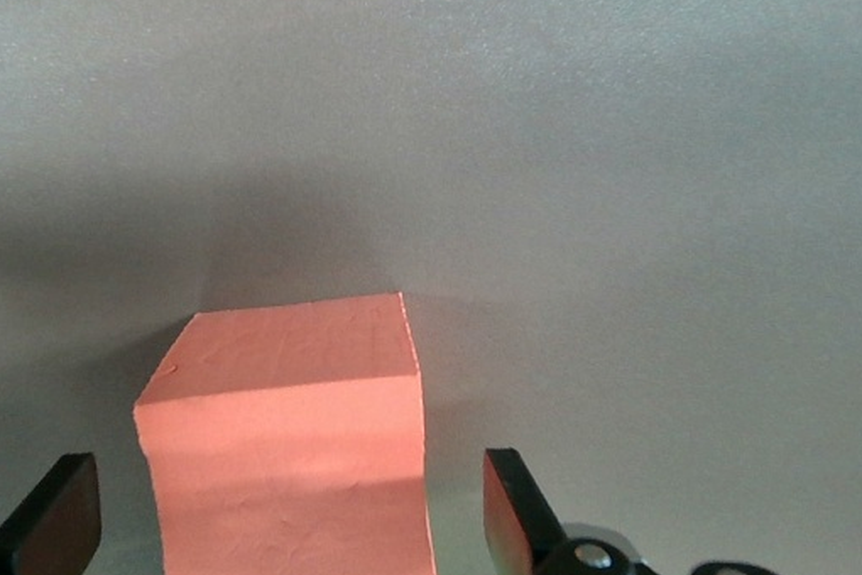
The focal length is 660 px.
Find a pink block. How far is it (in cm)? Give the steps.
Position in the image: (281, 423)
Edges: (154, 481), (422, 458)
Size in pixels = sqrt((422 - 154)**2 + (481 - 458)**2) = 269 px
True size ~ 5.4 cm
Distance from the camera = focal length * true size / size in pixels = 660 * 5.4 / 269 = 13.2 cm
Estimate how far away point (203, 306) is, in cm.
19.1
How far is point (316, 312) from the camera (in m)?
0.181
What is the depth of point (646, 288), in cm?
18.9
